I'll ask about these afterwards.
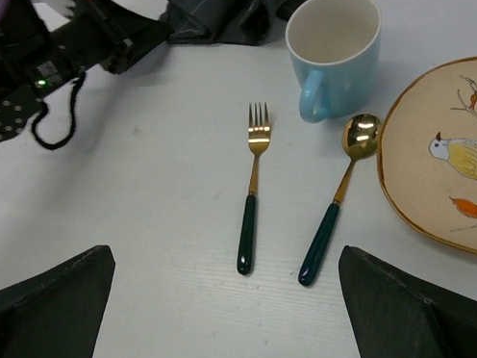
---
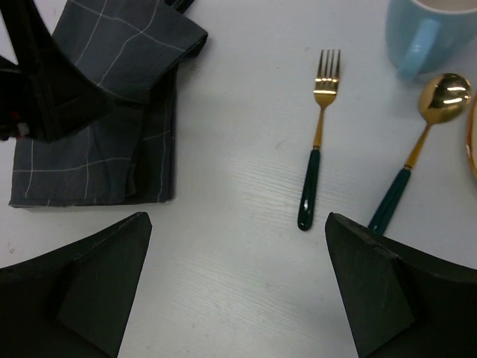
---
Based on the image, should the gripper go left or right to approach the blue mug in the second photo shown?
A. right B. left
A

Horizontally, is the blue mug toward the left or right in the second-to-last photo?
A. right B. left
A

